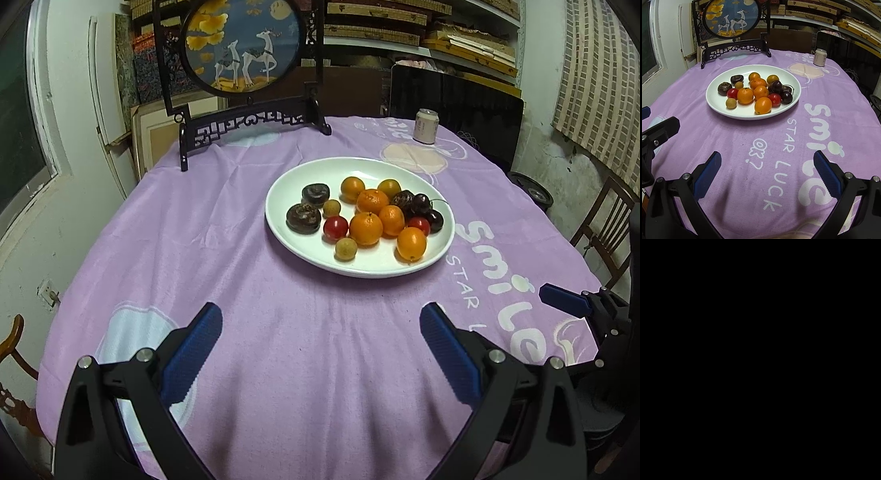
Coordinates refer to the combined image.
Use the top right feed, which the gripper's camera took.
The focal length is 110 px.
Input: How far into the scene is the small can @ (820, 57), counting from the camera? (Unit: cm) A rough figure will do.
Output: The range from the camera to the small can @ (820, 57) is 45 centimeters.
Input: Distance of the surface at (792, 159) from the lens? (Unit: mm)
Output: Looking through the camera, the surface at (792, 159) is about 183 millimeters away.
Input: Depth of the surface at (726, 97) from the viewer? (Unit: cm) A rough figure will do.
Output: From where the picture was taken, the surface at (726, 97) is about 29 centimeters away.
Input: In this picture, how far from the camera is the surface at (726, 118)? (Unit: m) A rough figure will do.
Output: Relative to the camera, the surface at (726, 118) sits at a depth of 0.25 meters.
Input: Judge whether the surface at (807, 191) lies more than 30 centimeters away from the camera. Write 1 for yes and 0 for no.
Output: 0
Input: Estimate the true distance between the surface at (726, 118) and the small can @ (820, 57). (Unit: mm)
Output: Going straight from the surface at (726, 118) to the small can @ (820, 57) covers 520 millimeters.
